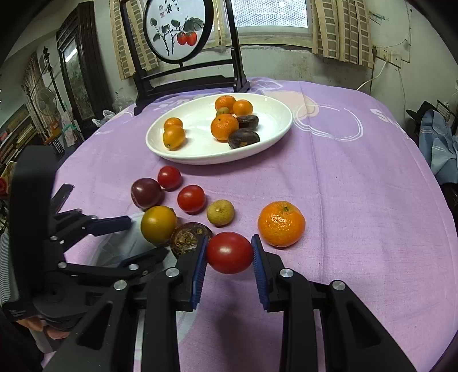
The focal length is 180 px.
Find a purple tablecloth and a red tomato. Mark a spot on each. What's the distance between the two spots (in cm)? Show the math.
Purple tablecloth: pixel (358, 200), depth ≈ 16.5 cm
Red tomato: pixel (229, 252), depth ≈ 10.2 cm
Gap across the image ≈ 15.2 cm
Depth gap = 16.5 - 10.2 = 6.3 cm
Total distance = √(gap across the image² + depth gap²) = √(15.2² + 6.3²) = 16.5 cm
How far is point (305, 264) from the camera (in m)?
0.138
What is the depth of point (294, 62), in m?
0.742
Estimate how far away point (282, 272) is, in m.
0.076
